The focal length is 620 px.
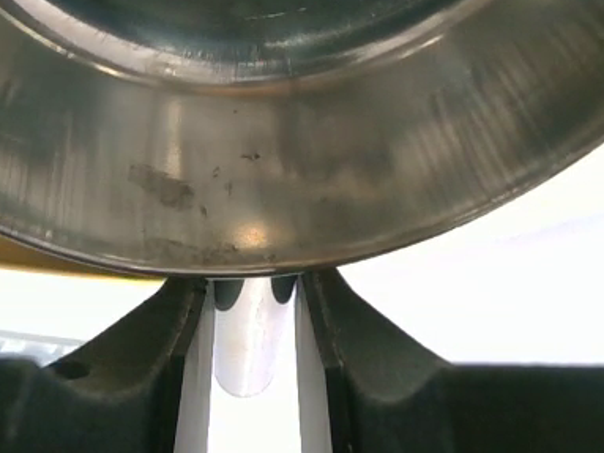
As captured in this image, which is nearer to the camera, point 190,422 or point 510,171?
point 190,422

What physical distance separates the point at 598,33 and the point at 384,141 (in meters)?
0.042

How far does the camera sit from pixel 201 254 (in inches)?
4.36

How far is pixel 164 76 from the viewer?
11.9cm

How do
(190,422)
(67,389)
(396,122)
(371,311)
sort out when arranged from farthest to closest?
1. (396,122)
2. (371,311)
3. (190,422)
4. (67,389)

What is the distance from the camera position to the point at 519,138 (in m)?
0.114

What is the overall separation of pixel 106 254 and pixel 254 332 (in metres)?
0.037

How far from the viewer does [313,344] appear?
0.085 meters

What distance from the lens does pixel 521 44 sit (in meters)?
0.115

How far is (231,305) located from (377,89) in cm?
5.2

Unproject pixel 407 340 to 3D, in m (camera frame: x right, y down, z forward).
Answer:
(0.015, 0.016, 0.089)

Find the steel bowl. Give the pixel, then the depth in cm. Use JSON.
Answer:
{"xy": [234, 150], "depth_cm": 11.9}

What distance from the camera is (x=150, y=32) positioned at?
11.5 cm

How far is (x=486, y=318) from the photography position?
0.518 metres

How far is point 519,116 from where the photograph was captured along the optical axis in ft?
0.376

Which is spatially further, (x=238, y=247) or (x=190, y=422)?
(x=238, y=247)

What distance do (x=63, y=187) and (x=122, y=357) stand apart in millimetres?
42

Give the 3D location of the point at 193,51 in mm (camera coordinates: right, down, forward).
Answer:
(-21, -34, 118)
